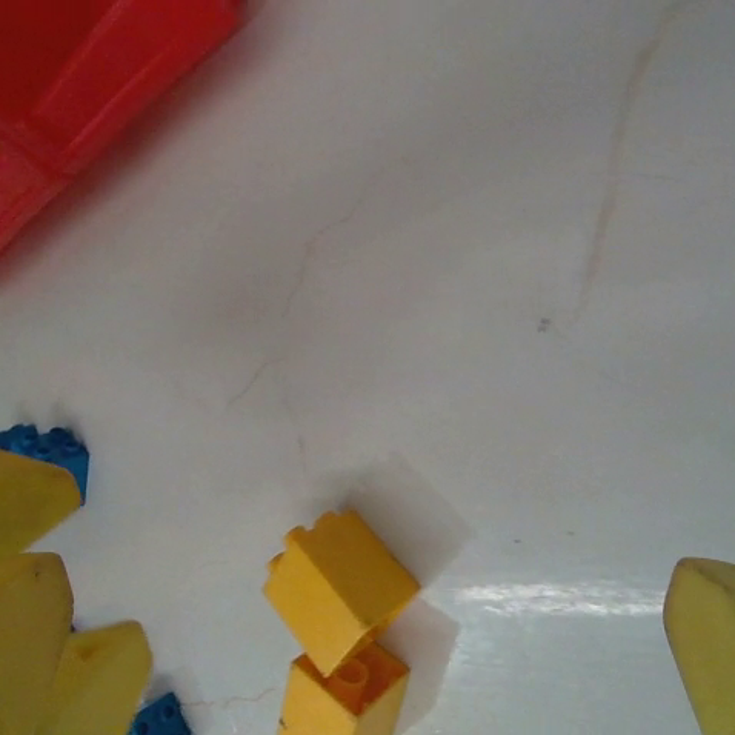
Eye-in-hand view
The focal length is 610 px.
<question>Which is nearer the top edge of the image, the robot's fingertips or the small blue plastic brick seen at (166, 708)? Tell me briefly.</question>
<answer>The robot's fingertips are nearer the top of the image than the small blue plastic brick seen at (166, 708).</answer>
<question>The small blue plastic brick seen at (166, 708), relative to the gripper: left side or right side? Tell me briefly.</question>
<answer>Left, I think.</answer>
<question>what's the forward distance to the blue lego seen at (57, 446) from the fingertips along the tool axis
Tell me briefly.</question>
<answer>22.3 centimeters or so.</answer>
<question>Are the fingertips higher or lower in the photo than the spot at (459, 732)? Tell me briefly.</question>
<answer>The fingertips are higher in the photo.</answer>
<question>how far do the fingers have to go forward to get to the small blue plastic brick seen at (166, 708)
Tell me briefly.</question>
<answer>About 13.8 centimeters, forward only.</answer>
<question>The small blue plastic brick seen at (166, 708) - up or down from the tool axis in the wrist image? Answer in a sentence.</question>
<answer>It's down.</answer>
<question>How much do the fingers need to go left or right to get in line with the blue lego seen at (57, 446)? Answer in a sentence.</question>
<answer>I'd say 18.1 centimeters to the left.</answer>
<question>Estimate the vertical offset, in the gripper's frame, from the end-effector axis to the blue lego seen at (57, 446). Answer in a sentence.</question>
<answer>It's 12.7 centimeters down.</answer>
